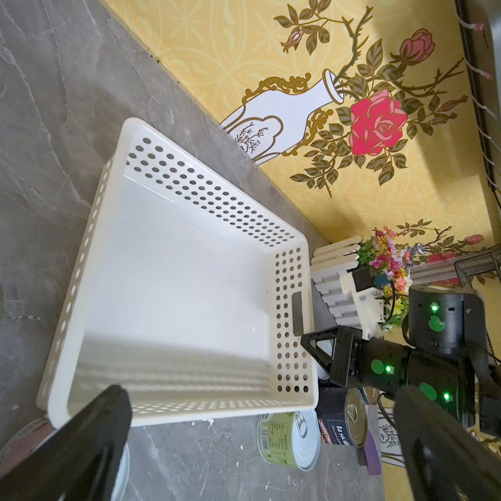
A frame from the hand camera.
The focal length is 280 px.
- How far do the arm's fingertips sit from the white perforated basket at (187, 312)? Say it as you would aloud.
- Twenty-nine centimetres.
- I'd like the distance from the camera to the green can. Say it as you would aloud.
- Thirty-seven centimetres.
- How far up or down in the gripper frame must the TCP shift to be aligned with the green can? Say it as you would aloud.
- Thirty centimetres down.
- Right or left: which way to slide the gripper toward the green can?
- Right.
